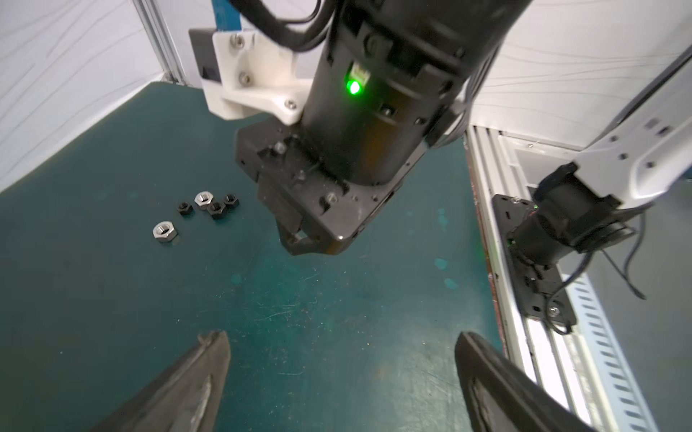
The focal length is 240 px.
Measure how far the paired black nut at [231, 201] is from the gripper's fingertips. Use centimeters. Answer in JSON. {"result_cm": 32.6}
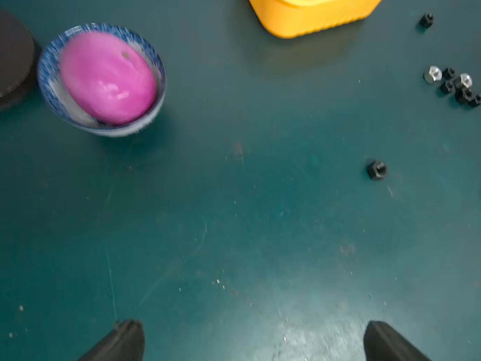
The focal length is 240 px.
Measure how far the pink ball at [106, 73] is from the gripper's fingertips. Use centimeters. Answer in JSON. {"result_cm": 23.7}
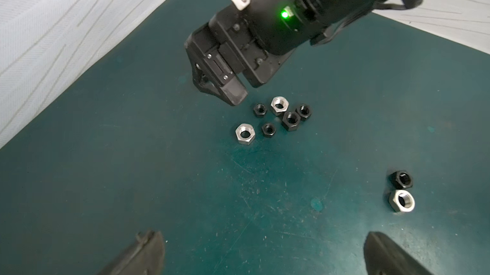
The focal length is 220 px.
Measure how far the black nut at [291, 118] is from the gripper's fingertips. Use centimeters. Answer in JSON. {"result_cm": 21.7}
